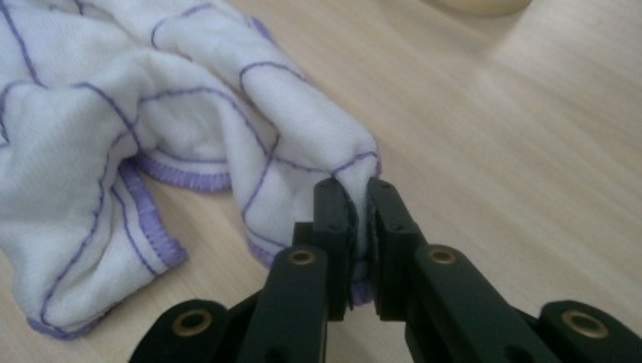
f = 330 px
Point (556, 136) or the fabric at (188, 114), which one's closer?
The closer one is the fabric at (188, 114).
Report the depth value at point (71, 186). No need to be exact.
Depth: 4 inches.
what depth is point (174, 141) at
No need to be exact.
Depth: 4 inches.
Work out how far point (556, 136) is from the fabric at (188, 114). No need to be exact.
Close to 6 inches.
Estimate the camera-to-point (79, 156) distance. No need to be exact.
Roughly 4 inches from the viewpoint.
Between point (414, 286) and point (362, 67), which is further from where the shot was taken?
Point (362, 67) is deeper.
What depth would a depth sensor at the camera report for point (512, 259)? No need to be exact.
It's 5 inches away.
